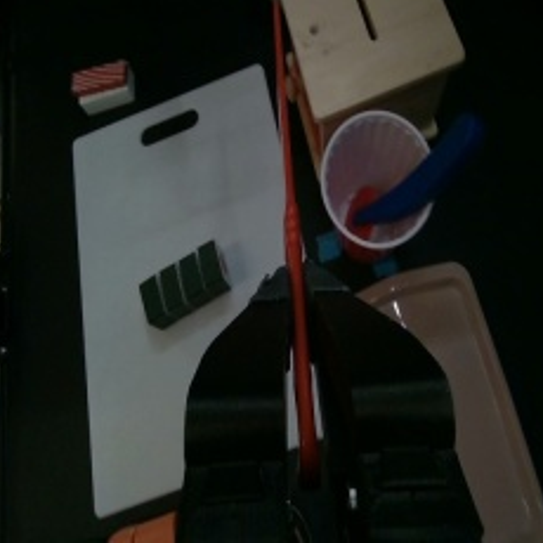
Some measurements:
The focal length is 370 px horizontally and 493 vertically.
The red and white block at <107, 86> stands 3.2 cm high.
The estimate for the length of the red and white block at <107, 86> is 7.6 cm.
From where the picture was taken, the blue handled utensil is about 27.8 cm away.
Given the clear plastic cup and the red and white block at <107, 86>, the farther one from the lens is the red and white block.
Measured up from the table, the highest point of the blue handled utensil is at 15.7 cm.
